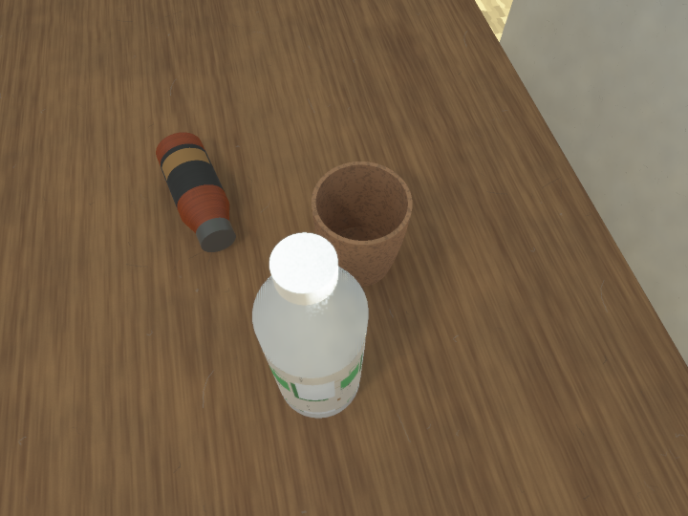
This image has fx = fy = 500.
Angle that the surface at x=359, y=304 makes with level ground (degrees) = 64
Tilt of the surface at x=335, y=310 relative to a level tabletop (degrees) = 64
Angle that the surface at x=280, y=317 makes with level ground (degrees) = 64
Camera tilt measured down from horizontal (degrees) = 61
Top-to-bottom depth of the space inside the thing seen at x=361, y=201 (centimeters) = 7.8
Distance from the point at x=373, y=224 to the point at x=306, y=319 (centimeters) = 21.1
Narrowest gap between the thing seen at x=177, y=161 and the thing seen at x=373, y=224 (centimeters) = 7.1
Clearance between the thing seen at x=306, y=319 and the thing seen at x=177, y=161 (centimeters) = 10.3
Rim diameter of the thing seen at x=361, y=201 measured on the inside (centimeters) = 6.6
